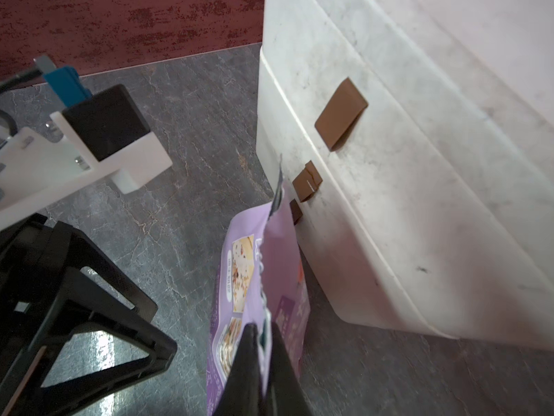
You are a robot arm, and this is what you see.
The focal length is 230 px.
[request] How far does the arm still need to advance before the fingertips are even with the white three-drawer box located at x=433, y=216?
[reply] 3.3 cm.
[request] How far sideways must you move the gripper to be aligned with the white three-drawer box located at x=433, y=216?
[reply] Right: 8.0 cm.
